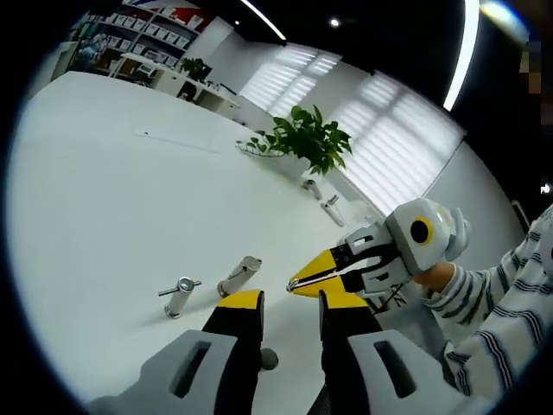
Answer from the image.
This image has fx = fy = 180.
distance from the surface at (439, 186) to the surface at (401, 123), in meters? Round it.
1.01 m
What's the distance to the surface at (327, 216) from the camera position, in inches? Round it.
32 in
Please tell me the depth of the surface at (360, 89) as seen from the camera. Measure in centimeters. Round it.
225 cm
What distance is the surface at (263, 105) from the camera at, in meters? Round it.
3.11 m
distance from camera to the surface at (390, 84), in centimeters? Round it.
201 cm
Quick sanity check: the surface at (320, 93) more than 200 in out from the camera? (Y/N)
N
